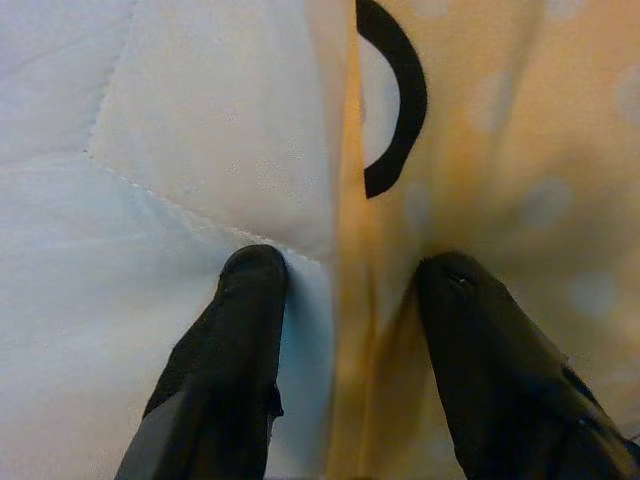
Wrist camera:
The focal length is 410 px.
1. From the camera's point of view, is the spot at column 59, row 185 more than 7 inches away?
no
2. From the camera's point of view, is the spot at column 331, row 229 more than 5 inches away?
no
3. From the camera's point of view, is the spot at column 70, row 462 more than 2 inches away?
yes
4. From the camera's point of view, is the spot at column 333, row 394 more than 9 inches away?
no
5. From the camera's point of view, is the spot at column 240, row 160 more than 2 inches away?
yes
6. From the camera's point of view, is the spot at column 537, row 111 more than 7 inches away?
no
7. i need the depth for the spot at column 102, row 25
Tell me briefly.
3.3 inches.
